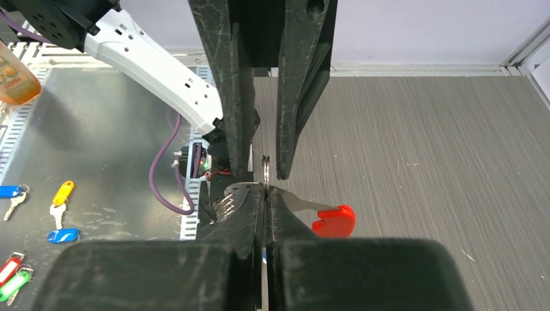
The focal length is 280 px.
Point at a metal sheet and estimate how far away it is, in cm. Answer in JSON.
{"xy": [98, 131], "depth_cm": 57.5}
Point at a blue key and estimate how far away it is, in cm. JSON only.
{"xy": [63, 236], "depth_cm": 46.5}
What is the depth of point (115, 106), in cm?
60.7
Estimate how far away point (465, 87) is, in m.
0.683
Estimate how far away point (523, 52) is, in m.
0.734
